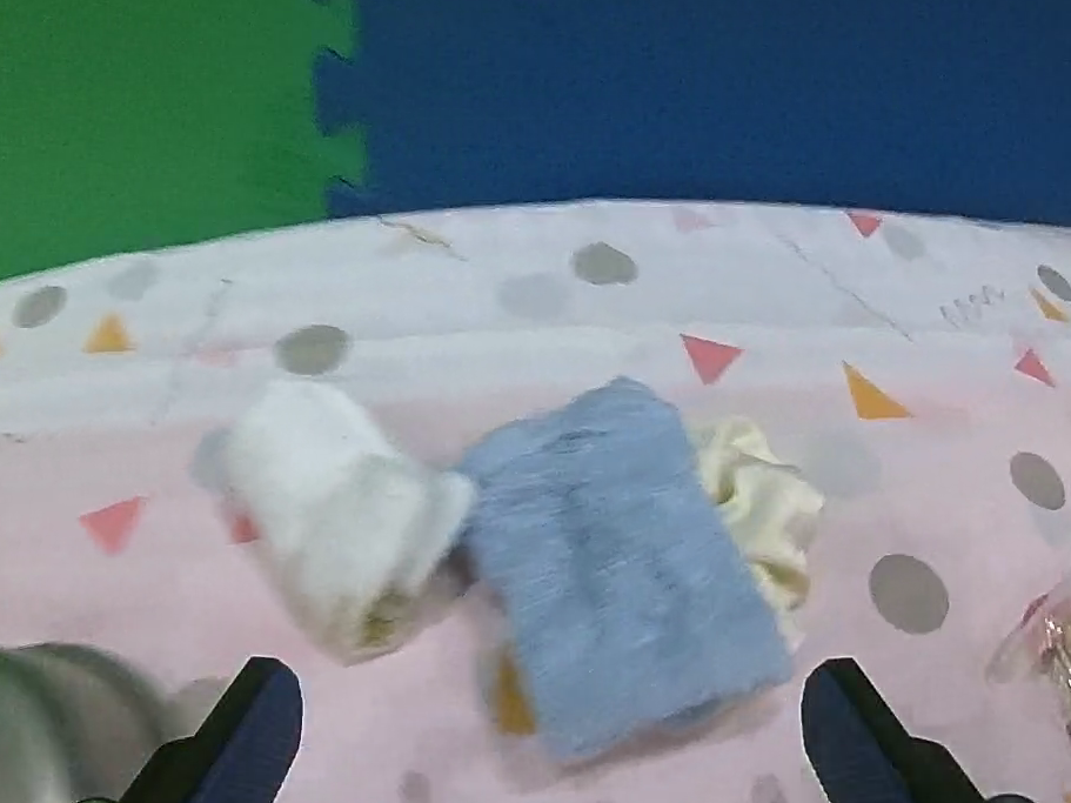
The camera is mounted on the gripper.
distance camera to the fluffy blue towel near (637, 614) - 0.165 meters
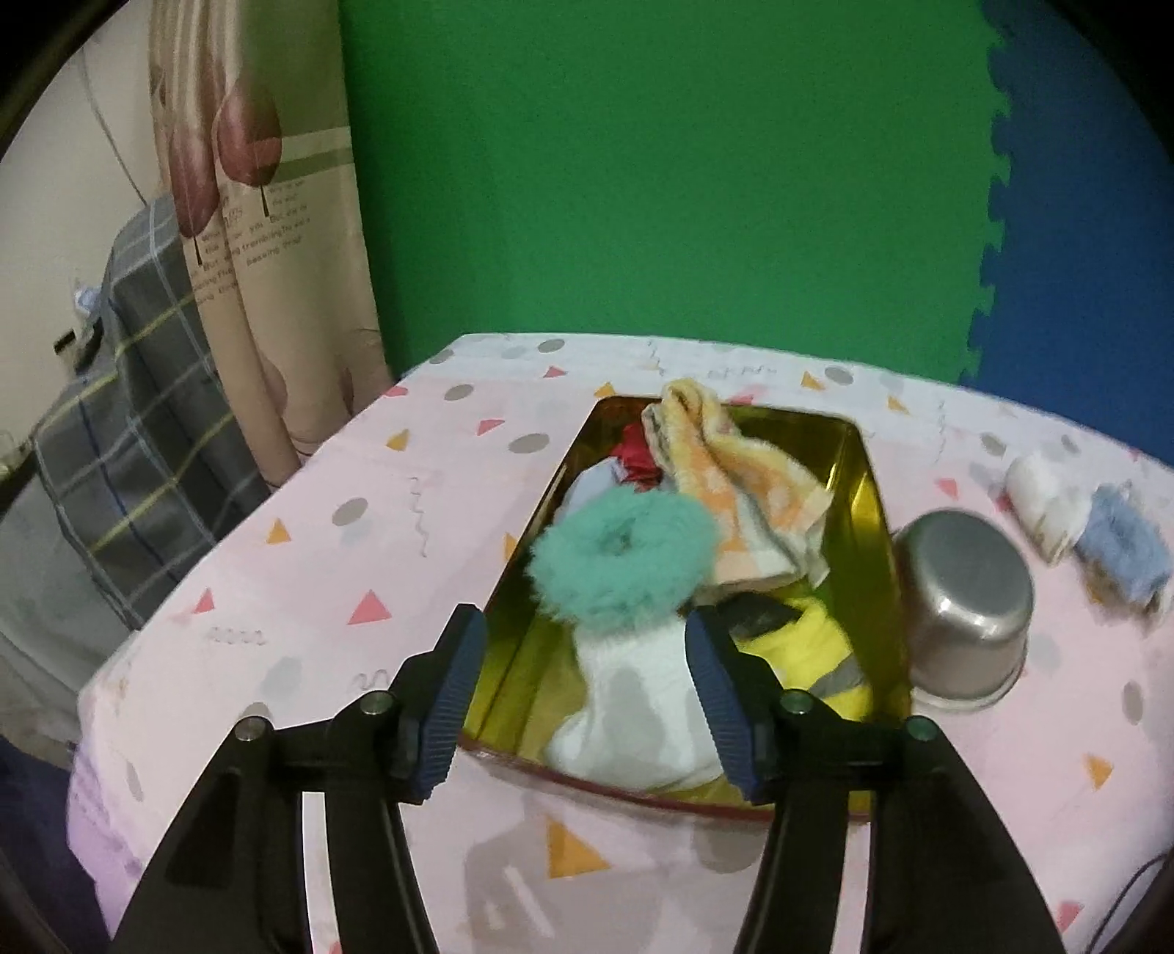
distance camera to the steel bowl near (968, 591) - 0.157 meters
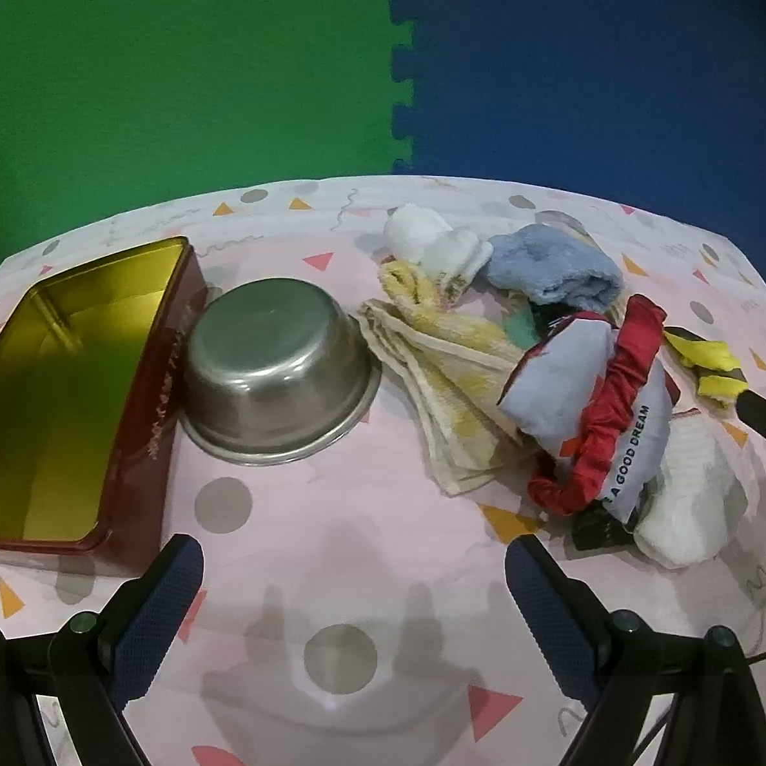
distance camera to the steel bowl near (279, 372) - 0.192 meters
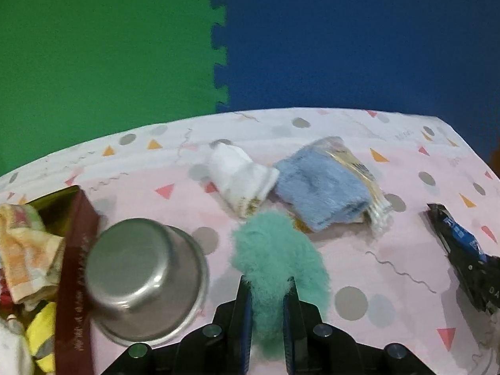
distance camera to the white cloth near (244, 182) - 0.236 meters
